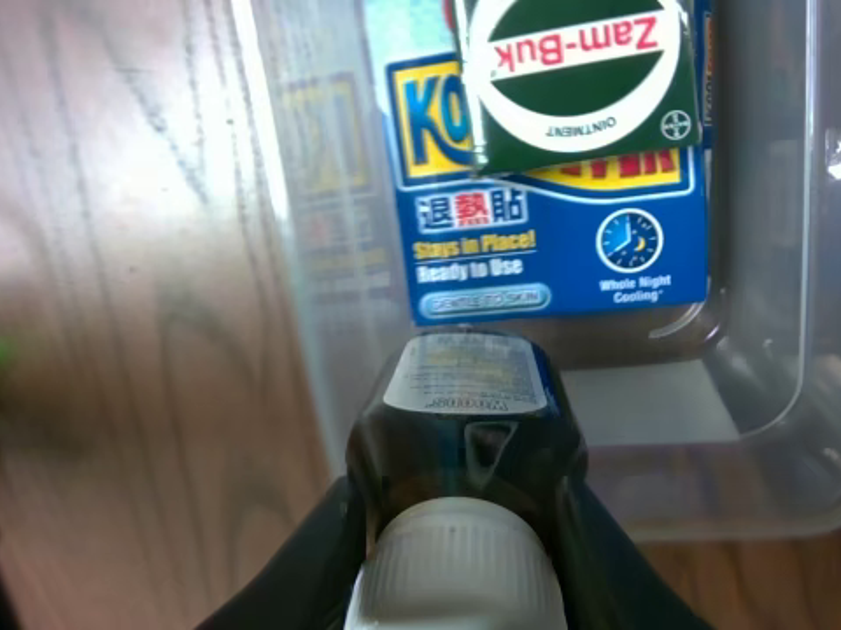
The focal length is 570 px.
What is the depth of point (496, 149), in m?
0.164
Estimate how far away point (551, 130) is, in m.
0.159
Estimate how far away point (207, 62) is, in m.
0.227
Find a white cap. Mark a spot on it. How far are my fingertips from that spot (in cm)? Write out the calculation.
Where the fingertips would meet: at (459, 521), depth ≈ 9.5 cm
White cap: at (456, 571), depth ≈ 7.0 cm
Ahead = object depth - fingertip depth = 7.0 - 9.5 = -2.5 cm
Right of the fingertips ≈ 0.0 cm
Down from the fingertips ≈ -0.3 cm
Straight-line distance = √(ahead² + right² + down²) = √((-2.5)² + 0.0² + (-0.3)²) = 2.5 cm
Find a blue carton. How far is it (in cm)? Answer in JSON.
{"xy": [573, 238], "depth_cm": 19.1}
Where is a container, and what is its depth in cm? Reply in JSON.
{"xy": [822, 55], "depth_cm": 18.7}
